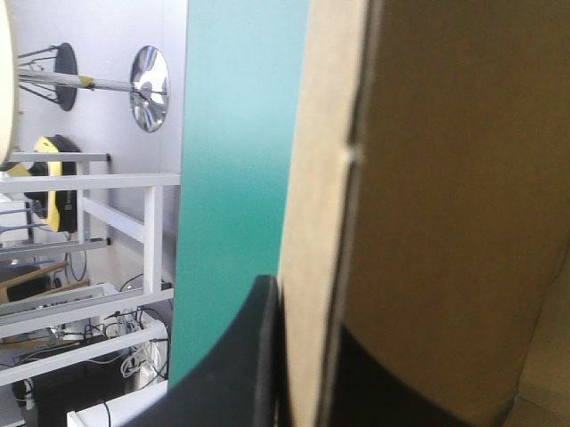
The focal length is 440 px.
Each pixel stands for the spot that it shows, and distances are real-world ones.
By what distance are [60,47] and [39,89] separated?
612mm

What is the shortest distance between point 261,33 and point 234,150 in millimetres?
119

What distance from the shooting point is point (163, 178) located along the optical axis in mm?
2089

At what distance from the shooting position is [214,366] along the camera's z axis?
0.246 feet

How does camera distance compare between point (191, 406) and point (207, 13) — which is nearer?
point (191, 406)

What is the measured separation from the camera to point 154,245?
2139 millimetres

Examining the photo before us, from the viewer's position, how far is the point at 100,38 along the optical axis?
2.780m

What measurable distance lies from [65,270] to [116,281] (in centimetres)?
99.4

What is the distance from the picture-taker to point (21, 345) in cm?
270.9

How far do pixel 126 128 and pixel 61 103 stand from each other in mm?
1104

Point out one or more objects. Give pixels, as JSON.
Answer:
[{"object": "board", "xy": [419, 178]}]

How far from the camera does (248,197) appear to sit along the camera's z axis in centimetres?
44.3

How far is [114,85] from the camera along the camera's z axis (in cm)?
232.8

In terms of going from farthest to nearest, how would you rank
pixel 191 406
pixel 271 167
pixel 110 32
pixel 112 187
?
pixel 110 32
pixel 112 187
pixel 271 167
pixel 191 406

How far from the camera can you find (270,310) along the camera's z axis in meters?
0.095

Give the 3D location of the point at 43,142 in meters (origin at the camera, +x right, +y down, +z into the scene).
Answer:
(-1.733, -0.356, 3.236)

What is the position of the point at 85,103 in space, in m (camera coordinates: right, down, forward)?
(-1.338, -0.604, 3.040)

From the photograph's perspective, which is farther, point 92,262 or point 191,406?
point 92,262
